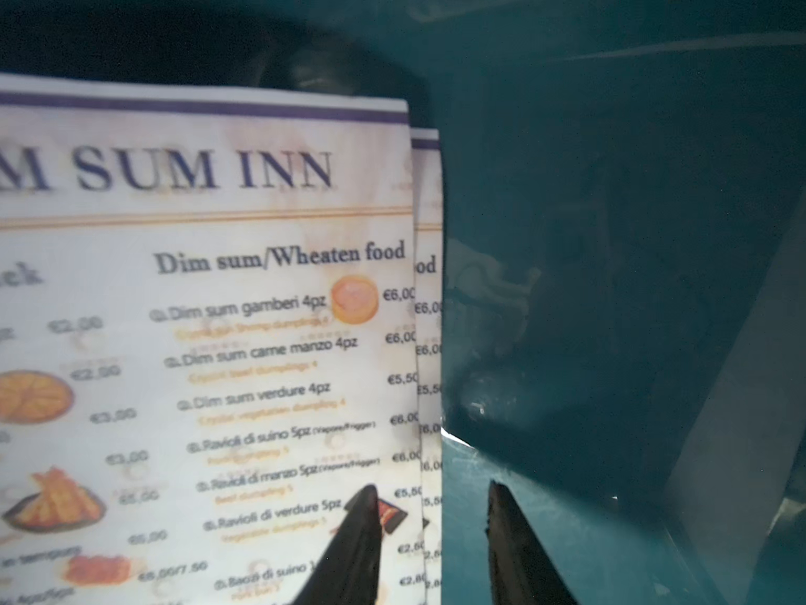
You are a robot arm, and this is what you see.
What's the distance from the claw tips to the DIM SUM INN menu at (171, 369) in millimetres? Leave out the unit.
75
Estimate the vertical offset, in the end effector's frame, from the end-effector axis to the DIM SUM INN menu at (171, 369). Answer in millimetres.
up 36
